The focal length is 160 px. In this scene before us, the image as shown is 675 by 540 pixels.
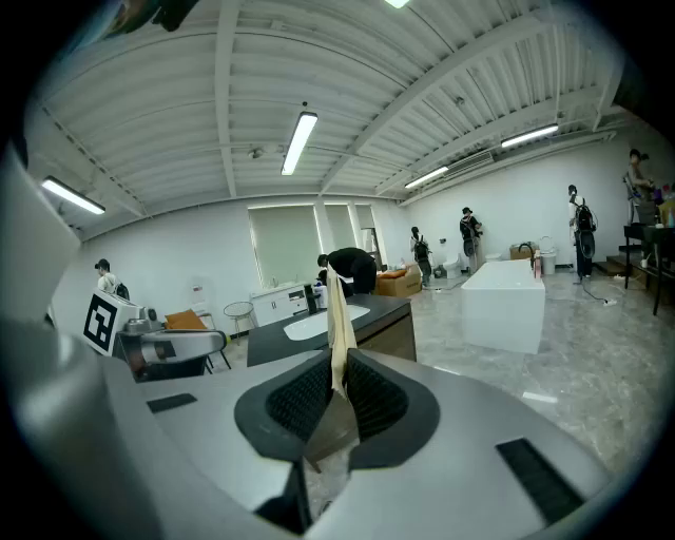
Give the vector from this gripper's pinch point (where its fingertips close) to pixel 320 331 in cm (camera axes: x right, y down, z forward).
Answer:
(-8.6, 22.1, 60.2)

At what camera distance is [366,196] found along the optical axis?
453.8 centimetres

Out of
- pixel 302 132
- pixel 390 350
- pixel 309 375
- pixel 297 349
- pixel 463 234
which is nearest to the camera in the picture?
pixel 309 375

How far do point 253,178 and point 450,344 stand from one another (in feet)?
13.116

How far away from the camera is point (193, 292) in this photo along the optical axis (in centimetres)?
224.1

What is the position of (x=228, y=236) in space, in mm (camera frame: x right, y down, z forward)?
(-2261, -724, 2806)

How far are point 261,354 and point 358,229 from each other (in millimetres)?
4142

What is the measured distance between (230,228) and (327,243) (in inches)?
87.07

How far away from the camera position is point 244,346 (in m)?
2.375

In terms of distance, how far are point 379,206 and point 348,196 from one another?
1097 millimetres

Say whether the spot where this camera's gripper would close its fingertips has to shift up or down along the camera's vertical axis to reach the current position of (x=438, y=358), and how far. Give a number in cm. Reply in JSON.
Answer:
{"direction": "down", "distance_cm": 75.0}

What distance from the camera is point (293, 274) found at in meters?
3.513

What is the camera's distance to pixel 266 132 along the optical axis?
1.630 m

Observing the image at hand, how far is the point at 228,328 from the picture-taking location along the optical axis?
2.685 m

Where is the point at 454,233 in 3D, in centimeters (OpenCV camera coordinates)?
(328.8, -112.5, 397.7)

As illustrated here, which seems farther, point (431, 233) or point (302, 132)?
point (431, 233)

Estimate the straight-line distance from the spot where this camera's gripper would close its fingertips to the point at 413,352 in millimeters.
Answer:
963

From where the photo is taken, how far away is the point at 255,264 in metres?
3.077

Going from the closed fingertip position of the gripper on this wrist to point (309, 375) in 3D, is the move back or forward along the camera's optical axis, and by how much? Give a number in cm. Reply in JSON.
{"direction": "back", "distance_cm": 2.4}

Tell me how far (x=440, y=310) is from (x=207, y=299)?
411.2cm

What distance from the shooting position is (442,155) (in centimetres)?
250.4

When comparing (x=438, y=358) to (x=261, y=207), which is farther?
(x=261, y=207)

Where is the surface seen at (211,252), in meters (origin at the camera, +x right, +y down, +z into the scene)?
(-2.523, -0.391, 2.623)

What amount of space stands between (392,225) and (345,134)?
3361 millimetres

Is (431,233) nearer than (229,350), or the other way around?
(229,350)

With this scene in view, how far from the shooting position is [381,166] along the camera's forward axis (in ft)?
10.296

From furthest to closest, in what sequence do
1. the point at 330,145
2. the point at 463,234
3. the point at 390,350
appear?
the point at 463,234 > the point at 330,145 > the point at 390,350
